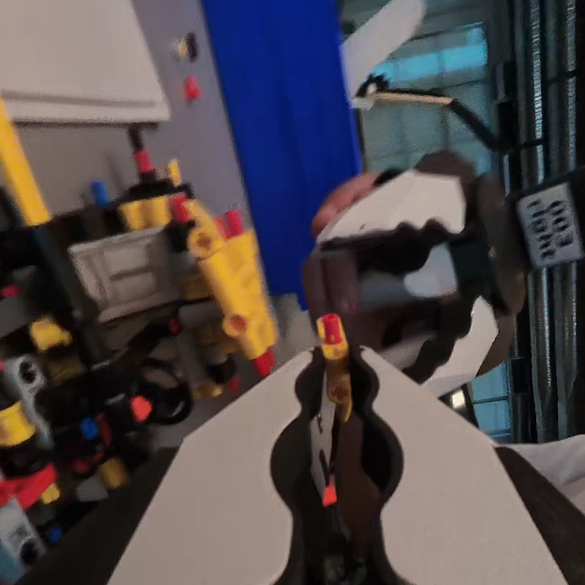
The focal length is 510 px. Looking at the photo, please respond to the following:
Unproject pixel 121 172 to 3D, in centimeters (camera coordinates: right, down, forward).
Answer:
(-7.5, -5.0, 25.3)

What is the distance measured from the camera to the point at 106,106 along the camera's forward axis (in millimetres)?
249

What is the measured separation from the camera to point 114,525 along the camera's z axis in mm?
76

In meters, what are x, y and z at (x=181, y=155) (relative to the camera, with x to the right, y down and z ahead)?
(-0.065, -0.078, 0.339)

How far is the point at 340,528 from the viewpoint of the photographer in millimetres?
354

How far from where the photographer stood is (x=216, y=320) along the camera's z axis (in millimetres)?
175

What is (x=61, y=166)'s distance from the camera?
0.676 ft

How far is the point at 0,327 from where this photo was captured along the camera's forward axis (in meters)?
0.12

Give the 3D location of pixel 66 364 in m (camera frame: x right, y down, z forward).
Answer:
(-0.058, 0.020, 0.137)

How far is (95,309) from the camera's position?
12.3cm

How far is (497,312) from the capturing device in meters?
0.25

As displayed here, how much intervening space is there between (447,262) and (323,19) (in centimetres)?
26.3

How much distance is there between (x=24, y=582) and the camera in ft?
0.22
